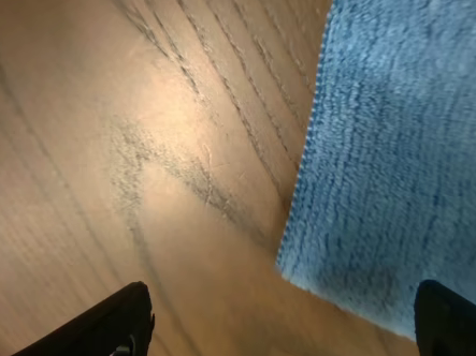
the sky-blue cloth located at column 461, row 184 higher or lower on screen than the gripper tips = Higher
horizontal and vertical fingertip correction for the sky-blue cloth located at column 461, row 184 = Right by 5.9 centimeters and up by 2.4 centimeters
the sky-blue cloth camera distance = 11.2 centimeters
